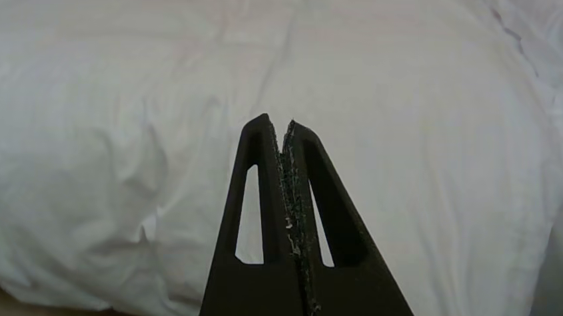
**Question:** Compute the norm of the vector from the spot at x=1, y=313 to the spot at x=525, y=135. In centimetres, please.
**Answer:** Approx. 110.5 centimeters

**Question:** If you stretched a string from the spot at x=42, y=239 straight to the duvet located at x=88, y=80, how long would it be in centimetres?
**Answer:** Approx. 26.1 centimeters

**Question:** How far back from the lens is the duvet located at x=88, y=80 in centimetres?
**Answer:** Approx. 66.3 centimeters

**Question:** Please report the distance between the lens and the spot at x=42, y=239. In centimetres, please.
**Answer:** Approx. 64.4 centimeters

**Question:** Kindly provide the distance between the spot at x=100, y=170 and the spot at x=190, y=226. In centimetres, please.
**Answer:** Approx. 16.0 centimeters

